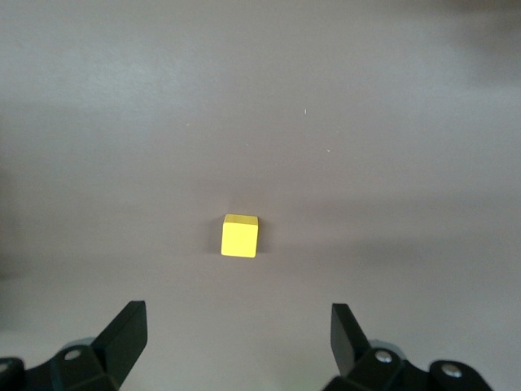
Q1. If the gripper moves 50 centimetres in the direction it points, is it still short of the yellow block near [239, 228], or not? Answer yes or no.
A1. no

Q2. so is the yellow block near [239, 228] left of the tool tip or what
Answer yes or no.
A2. yes

